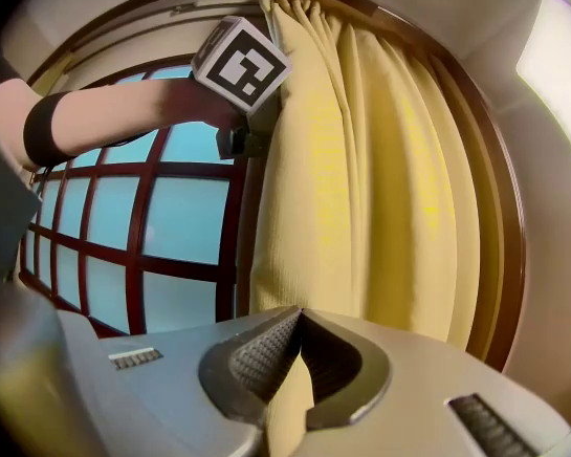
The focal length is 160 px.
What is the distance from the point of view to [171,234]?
0.368 meters

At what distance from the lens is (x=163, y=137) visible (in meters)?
0.377

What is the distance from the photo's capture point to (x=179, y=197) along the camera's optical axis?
38.1 centimetres

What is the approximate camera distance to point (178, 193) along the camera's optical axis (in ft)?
1.252

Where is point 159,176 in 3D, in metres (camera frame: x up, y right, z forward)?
(0.144, -0.362, 0.382)

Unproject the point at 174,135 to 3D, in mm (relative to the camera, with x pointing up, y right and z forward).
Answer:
(274, -341, 388)

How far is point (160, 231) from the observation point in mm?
363

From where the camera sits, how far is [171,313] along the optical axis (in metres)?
0.340

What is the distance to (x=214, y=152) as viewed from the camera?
1.325ft

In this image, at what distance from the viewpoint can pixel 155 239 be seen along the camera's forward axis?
0.358 metres

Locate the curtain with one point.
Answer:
[375, 187]
